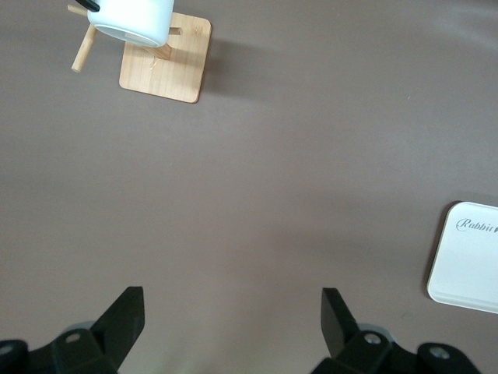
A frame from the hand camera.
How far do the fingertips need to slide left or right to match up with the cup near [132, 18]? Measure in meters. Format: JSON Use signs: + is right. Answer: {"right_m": -0.117}
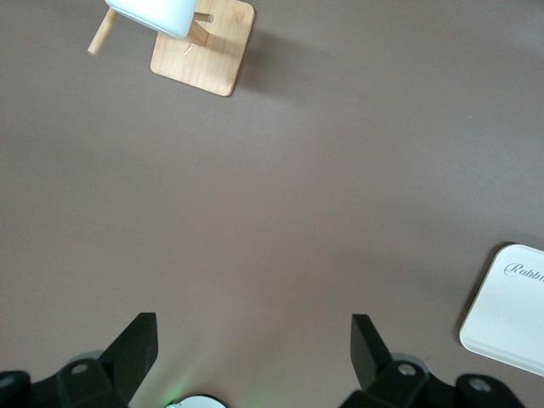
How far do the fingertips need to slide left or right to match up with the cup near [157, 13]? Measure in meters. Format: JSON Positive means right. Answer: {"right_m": -0.107}
